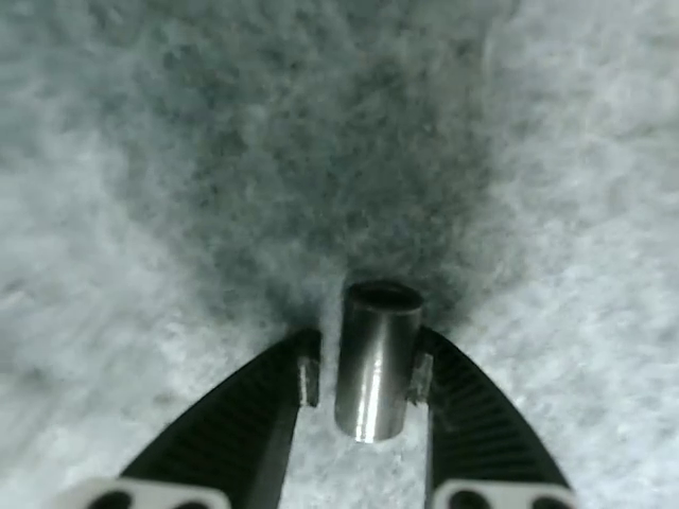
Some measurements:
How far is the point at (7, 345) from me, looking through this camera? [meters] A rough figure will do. 0.10
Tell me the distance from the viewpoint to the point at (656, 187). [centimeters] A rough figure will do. 13
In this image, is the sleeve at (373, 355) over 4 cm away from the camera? yes
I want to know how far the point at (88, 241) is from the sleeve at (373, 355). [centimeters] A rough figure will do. 6
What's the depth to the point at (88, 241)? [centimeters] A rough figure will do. 10
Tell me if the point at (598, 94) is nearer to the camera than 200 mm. yes
